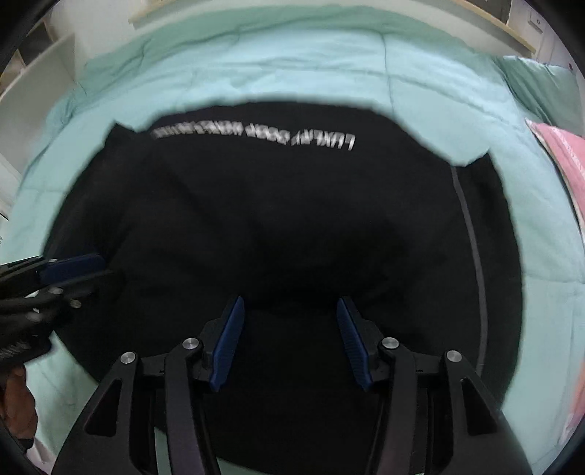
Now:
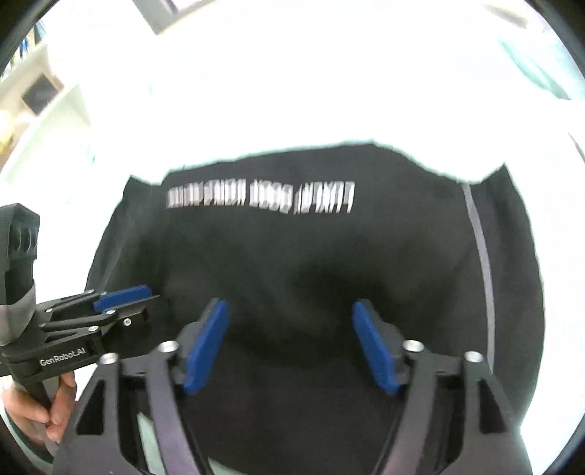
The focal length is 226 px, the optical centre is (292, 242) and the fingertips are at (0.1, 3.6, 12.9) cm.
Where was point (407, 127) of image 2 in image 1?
[404, 103]
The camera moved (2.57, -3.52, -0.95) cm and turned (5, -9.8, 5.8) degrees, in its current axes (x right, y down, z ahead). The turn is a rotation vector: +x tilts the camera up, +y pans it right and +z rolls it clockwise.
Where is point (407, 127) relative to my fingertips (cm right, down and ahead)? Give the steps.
Match in image 1: (404, 103)
Lens distortion: too large to triangulate
Depth by eye ≈ 22.5 cm
Right of the camera ≈ 14.2 cm
Down from the camera ≈ -14.2 cm
From the fingertips = (right, down, depth) − fingertips = (14.2, -14.2, 22.5) − (0.1, 3.6, 12.9) = (14.1, -17.8, 9.6) cm
Would closing now pinch that exact spot? no
